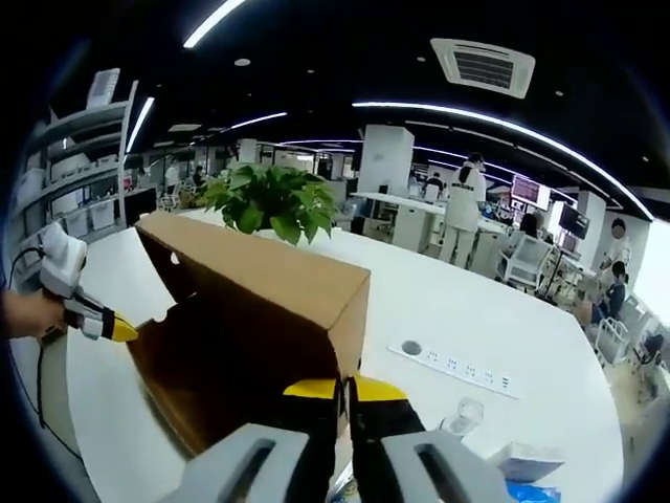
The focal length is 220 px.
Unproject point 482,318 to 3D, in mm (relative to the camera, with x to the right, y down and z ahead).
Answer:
(373, 127, 508)

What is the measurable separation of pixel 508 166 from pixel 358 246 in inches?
248.27

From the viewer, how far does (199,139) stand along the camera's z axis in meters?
4.610

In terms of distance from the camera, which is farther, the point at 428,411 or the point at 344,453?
the point at 428,411

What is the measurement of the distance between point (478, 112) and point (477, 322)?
4.018 metres

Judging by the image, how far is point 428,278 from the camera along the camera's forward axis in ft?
2.303

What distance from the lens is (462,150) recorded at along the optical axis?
4.863 m

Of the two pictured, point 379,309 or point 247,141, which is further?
point 247,141

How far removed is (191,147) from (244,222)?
6920 mm

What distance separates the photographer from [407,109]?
11.918 ft

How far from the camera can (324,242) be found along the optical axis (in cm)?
89.1

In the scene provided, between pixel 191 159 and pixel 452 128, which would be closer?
pixel 452 128

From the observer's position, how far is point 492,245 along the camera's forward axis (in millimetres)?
2389

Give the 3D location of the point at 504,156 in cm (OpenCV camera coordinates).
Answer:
(436.9, -314.5, 427.0)

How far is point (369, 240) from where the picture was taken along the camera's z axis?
100.9cm

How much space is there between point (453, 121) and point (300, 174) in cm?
501.8

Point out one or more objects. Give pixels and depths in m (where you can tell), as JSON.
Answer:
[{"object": "plant", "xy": [267, 204], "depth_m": 0.494}, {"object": "box", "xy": [250, 314]}, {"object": "table", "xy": [471, 314], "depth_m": 0.517}]

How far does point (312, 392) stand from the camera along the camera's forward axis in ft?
0.282
